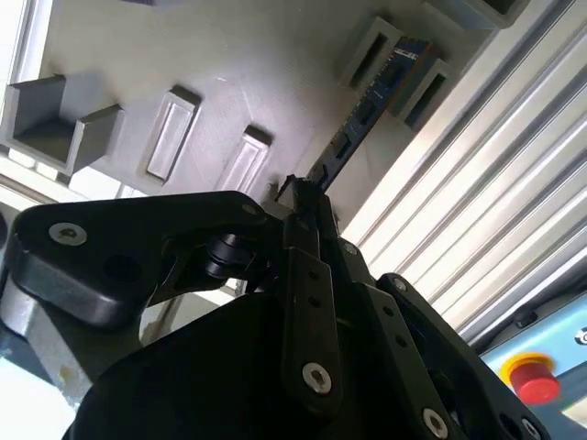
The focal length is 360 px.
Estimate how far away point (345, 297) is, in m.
0.101
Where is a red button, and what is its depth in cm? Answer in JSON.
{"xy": [535, 384], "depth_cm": 25.2}
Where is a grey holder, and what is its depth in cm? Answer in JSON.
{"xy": [66, 146], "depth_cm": 20.3}
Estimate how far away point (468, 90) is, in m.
0.209
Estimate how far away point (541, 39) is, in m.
0.196
